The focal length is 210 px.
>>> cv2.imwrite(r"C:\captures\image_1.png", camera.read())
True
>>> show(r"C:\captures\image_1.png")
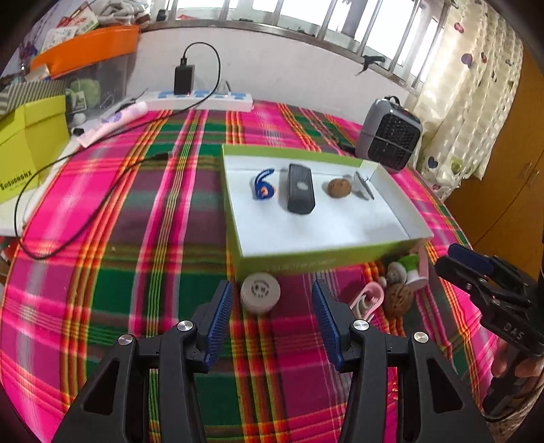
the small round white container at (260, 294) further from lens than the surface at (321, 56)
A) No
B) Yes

A)

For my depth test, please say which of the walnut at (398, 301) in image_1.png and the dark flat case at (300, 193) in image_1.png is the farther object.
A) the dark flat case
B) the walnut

A)

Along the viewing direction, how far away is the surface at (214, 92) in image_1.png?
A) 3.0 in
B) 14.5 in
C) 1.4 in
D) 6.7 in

B)

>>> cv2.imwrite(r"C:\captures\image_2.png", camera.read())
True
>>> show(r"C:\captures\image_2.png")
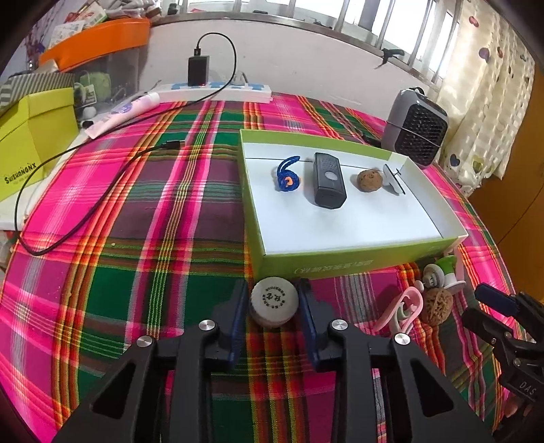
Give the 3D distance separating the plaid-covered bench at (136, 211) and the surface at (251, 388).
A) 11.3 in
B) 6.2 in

B)

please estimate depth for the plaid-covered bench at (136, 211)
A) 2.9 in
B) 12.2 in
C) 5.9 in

C)

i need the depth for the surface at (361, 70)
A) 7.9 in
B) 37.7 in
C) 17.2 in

C)

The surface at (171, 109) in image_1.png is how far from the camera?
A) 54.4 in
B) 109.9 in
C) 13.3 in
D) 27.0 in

C)

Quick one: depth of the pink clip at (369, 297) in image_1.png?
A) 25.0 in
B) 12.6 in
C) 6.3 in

C)

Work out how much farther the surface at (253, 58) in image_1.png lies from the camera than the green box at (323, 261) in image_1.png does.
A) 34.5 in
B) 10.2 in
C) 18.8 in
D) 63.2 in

B)

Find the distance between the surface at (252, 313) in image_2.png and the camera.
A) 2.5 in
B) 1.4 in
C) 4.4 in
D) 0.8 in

C)

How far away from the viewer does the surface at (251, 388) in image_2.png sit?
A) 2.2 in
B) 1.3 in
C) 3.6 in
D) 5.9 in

C)

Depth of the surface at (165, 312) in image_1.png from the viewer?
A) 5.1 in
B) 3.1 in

A)

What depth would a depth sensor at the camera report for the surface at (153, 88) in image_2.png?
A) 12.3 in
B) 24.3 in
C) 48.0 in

A)

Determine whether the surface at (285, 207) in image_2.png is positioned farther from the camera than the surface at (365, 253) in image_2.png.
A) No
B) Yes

B)

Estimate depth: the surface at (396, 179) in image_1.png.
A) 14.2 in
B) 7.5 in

A)

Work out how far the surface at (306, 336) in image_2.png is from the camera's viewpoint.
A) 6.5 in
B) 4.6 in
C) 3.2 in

C)

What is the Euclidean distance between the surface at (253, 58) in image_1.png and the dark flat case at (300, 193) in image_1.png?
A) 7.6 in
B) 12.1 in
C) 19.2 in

C)

